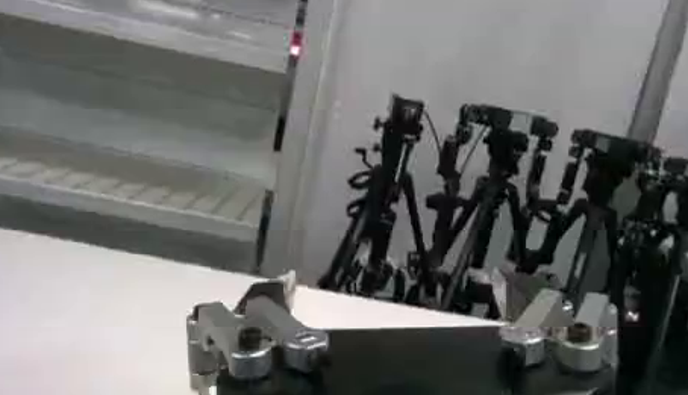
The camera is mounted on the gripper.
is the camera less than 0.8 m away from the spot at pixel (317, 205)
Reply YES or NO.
NO
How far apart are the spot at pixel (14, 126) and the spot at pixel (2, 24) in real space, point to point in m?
0.27
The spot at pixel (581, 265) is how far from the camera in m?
1.17
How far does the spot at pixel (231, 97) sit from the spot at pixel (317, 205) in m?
0.41
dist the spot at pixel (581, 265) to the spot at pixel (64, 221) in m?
1.40
